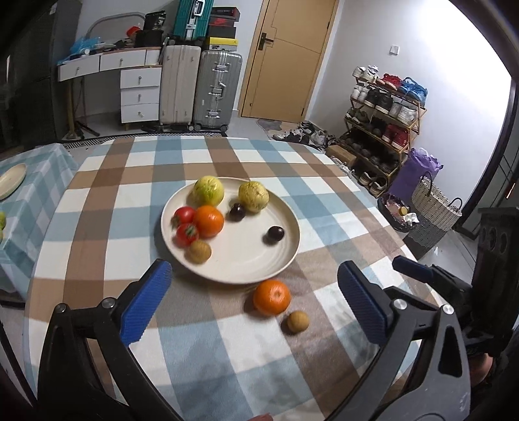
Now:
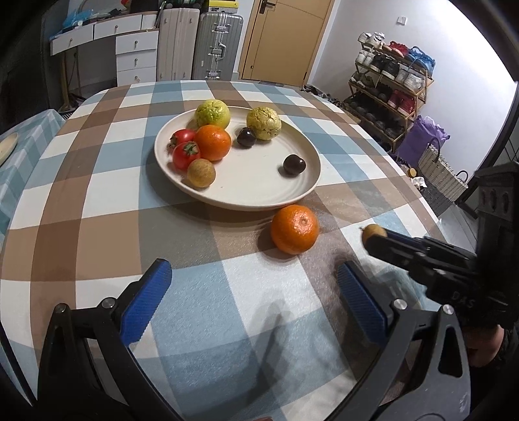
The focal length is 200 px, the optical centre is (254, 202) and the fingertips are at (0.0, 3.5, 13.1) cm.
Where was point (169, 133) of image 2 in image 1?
[172, 208]
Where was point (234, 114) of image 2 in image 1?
[228, 184]
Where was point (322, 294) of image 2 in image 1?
[292, 345]
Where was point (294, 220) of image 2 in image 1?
[270, 294]
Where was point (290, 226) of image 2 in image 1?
[266, 298]
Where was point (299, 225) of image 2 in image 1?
[274, 297]
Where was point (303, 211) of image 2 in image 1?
[278, 286]
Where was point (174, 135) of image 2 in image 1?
[176, 214]
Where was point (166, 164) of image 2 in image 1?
[171, 239]
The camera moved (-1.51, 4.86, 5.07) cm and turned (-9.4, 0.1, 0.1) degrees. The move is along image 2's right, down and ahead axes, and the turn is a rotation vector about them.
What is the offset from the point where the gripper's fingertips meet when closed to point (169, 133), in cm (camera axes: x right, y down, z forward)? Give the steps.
Same point in image 1: (172, 208)
Lens distortion: too large to triangulate
Depth: about 21.9 cm
Right of the camera: about -10.5 cm
Down from the camera: about -8.5 cm
From the fingertips = (right, down, depth) - fingertips = (-10.5, -8.5, 21.9) - (0.0, 3.5, 13.1) = (-10.5, -12.0, 8.8) cm
Is that point where the fingertips would close? no
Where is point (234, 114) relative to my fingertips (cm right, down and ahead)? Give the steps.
Same point in image 1: (228, 184)
Lens distortion: too large to triangulate
Depth: about 28.3 cm
Right of the camera: about -3.2 cm
Down from the camera: about -13.5 cm
From the fingertips = (right, down, depth) - fingertips = (-3.2, -13.5, 28.3) - (0.0, 3.5, 13.1) = (-3.2, -17.0, 15.2) cm
Is that point where the fingertips would close? no
